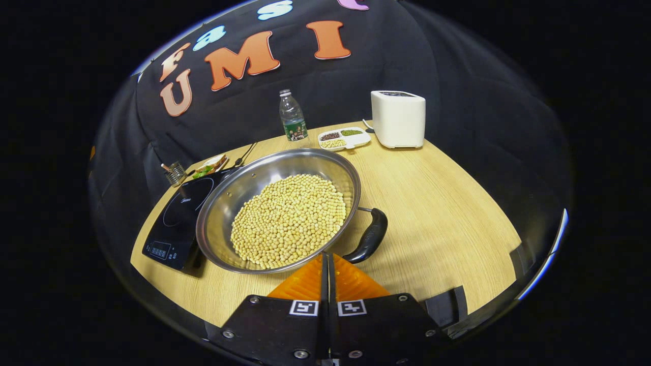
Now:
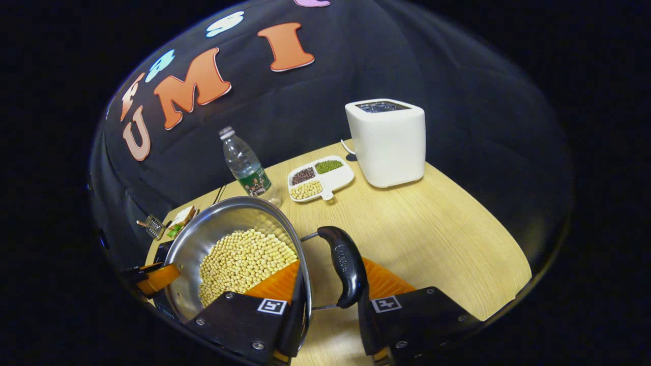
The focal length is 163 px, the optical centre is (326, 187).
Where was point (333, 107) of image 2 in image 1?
[360, 93]
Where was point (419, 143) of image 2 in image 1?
[421, 121]
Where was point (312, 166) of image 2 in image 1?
[338, 132]
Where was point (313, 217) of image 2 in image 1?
hidden
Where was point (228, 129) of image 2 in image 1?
[287, 91]
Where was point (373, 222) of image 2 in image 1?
[381, 166]
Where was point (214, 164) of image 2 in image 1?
[249, 124]
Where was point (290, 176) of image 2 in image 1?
[320, 136]
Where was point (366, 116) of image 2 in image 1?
[385, 97]
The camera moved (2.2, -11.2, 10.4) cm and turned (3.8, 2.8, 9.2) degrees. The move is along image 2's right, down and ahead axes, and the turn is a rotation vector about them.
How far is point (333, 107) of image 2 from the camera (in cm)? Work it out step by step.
Same point in image 1: (360, 93)
Lens distortion: too large to triangulate
Estimated depth ~ 51.4 cm
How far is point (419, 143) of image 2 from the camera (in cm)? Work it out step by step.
Same point in image 1: (421, 121)
Lens distortion: too large to triangulate
Estimated depth ~ 23.5 cm
